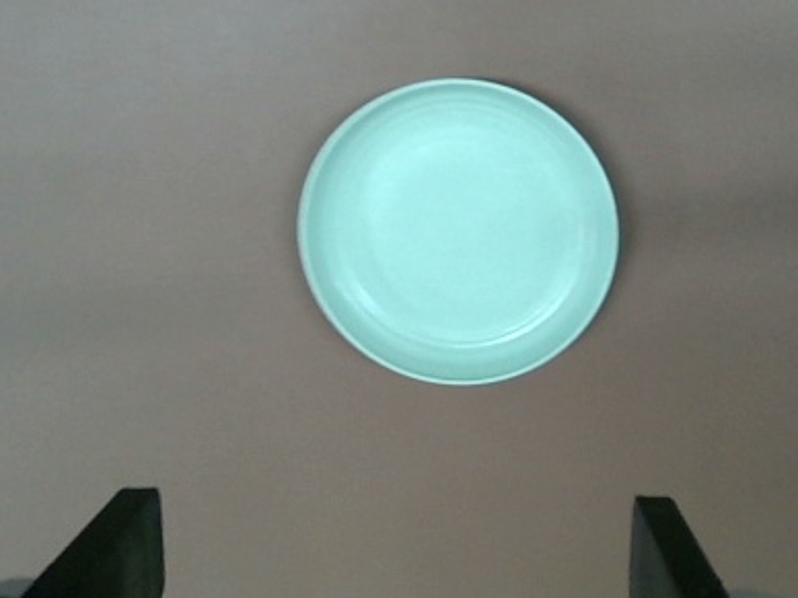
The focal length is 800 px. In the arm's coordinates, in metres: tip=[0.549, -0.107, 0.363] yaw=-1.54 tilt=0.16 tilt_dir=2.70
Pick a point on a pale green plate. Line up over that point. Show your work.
Pale green plate: at (457, 227)
Going straight down, the gripper lands at: (471, 205)
Gap right in the image ≈ -0.009 m
Gap up in the image ≈ -0.015 m
Image right, in the arm's axes = (cos(yaw), sin(yaw)) = (cos(-1.54), sin(-1.54)) = (0.031, -1.000)
Image up, in the arm's axes = (-sin(yaw), cos(yaw)) = (1.000, 0.031)
Move = gap right · image right + gap up · image up = -0.009 · (0.031, -1.000) + (-0.015) · (1.000, 0.031) = (-0.015, 0.009) m
Goal = tip + move = (0.549, -0.107) + (-0.015, 0.009) = (0.534, -0.098) m
Distance to move = √((-0.015)² + 0.009²) = 0.017 m
Already lined up (within 0.02 m)? 0.017 < 0.02, so yes
